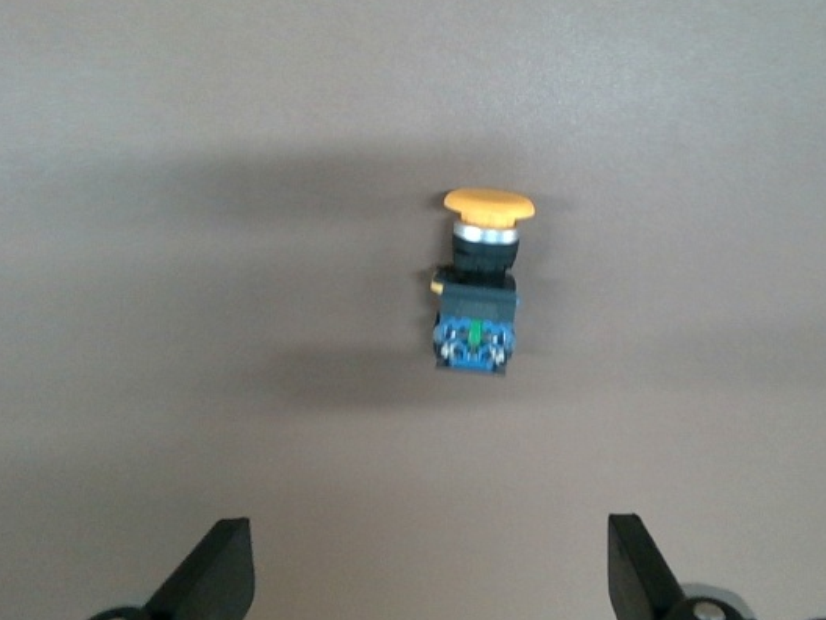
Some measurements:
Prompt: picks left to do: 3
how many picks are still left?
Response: 3 picks left

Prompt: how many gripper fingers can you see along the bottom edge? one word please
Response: two

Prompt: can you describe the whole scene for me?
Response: a push button switch with a yellow mushroom head and a blue base lies on a plain greyish surface, with soft shadows around it. two dark gripper fingers poke in from the bottom left and bottom right. nothing else is on the surface.

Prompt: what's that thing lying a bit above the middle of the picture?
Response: it's a push button switch with a yellow mushroom-shaped head and a blue contact block.

Prompt: am I lined up on the button at x=479, y=282 to within 4 cm
Response: No.

